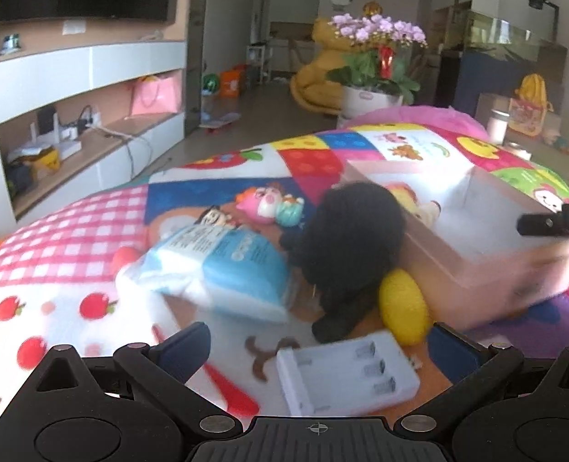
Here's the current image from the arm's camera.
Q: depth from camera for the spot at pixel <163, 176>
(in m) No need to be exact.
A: 0.44 m
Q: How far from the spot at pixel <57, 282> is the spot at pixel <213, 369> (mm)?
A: 163 mm
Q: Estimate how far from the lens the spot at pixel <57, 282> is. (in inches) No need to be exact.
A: 10 in
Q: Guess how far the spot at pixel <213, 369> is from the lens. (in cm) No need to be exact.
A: 20 cm
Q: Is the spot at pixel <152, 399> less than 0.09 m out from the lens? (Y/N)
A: Y
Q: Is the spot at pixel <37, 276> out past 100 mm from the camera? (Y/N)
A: Y
